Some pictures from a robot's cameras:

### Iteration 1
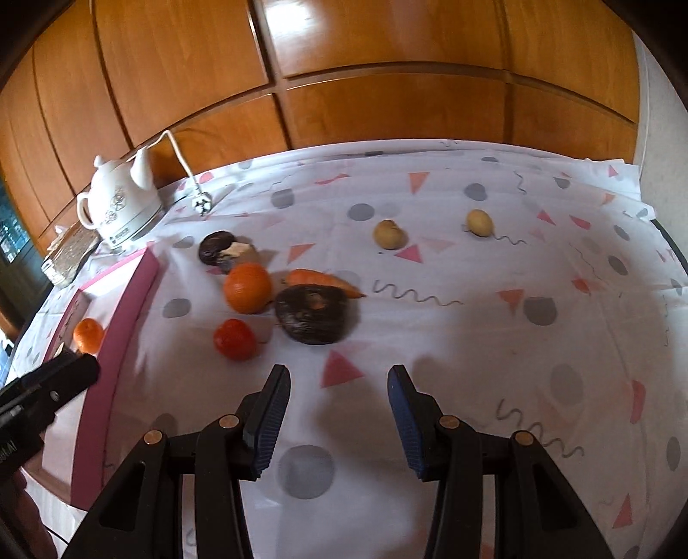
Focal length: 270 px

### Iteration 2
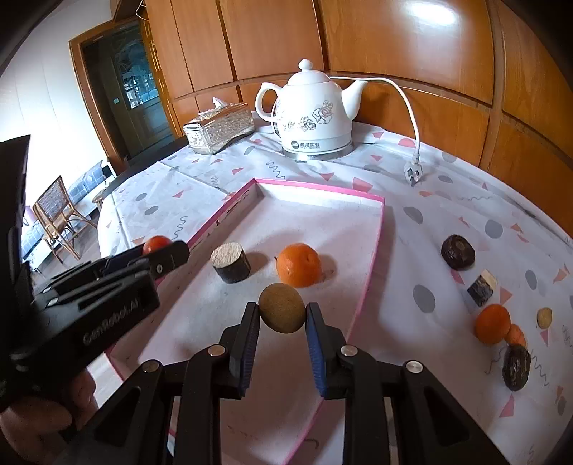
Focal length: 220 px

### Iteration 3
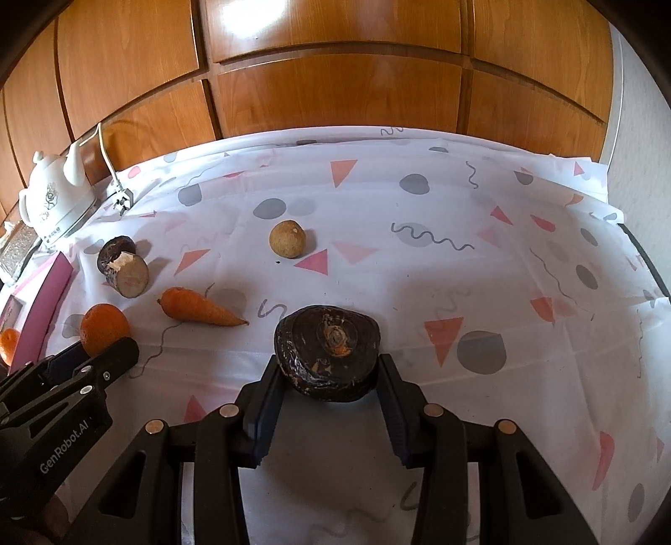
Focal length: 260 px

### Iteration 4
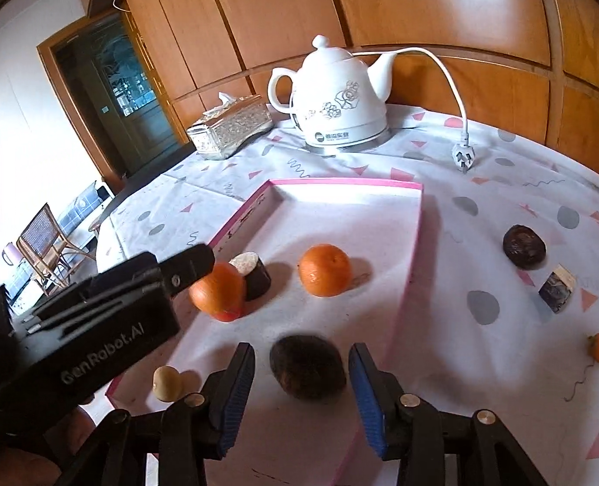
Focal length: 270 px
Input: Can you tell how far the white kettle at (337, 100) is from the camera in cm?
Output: 34.8
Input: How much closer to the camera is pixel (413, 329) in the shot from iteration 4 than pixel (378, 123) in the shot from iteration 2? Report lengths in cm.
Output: 23.2
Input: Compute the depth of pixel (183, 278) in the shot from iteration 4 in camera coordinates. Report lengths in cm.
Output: 12.7
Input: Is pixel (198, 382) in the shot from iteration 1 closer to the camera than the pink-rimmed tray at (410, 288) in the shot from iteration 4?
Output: yes
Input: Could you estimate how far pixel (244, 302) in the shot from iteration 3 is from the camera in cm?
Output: 15.5
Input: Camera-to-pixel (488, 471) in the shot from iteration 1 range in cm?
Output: 6.1
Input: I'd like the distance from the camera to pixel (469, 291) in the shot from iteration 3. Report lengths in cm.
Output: 14.8
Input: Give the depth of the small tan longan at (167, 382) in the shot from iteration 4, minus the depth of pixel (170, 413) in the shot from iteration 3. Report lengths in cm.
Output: 5.4
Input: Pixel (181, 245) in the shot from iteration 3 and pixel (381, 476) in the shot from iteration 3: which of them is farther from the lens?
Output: pixel (181, 245) in the shot from iteration 3
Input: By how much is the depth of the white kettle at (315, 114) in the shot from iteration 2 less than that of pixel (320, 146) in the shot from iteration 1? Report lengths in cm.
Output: 6.7
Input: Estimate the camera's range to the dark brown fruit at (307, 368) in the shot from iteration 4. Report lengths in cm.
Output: 14.0
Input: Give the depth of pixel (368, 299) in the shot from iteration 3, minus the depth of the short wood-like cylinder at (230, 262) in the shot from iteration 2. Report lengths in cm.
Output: -5.3
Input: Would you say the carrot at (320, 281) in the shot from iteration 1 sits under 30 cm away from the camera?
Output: yes
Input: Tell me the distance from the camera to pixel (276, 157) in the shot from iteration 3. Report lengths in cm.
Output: 30.4
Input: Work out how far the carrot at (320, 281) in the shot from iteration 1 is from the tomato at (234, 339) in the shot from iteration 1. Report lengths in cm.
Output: 7.4
